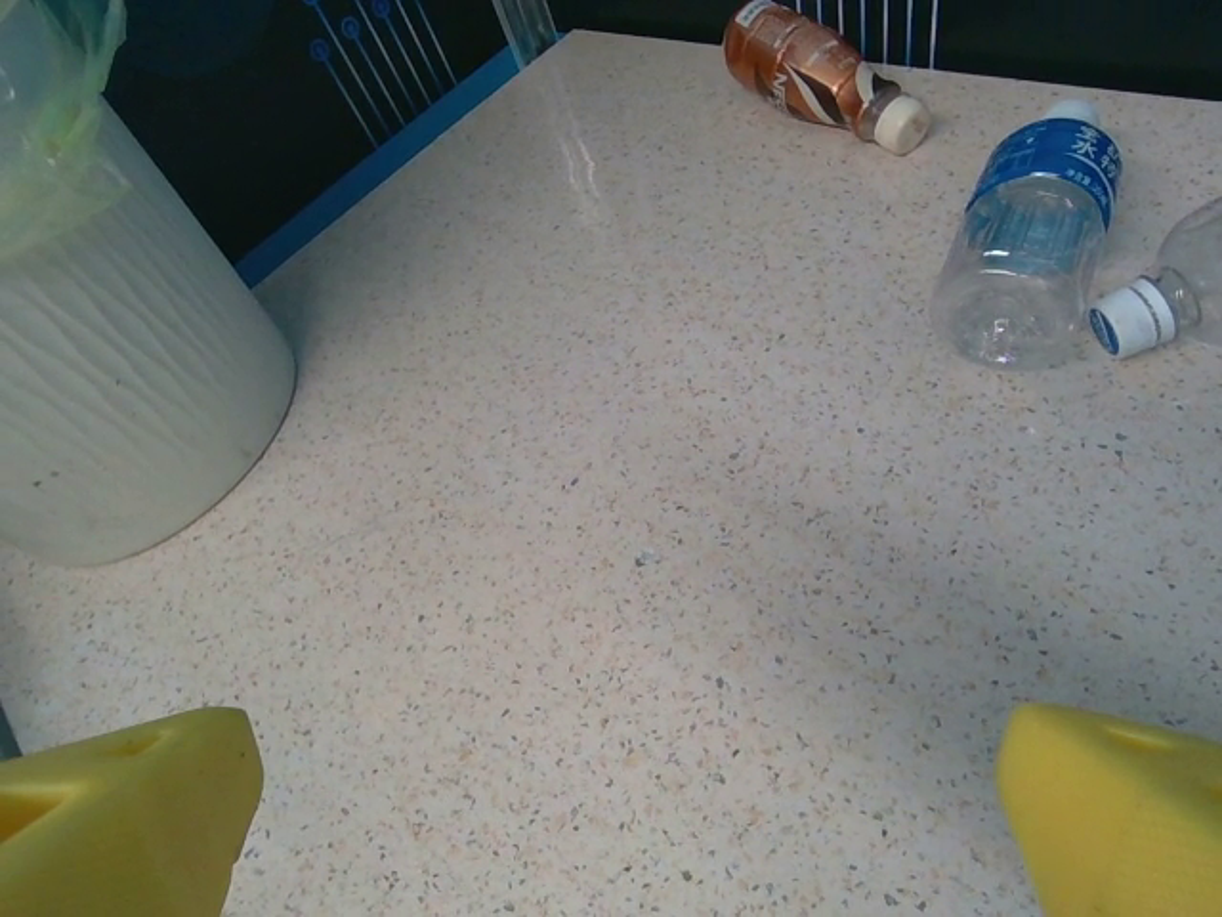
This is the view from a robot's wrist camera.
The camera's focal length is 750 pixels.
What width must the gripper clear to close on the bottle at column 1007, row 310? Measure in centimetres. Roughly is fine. 6 cm
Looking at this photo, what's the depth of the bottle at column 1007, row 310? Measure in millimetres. 349 mm
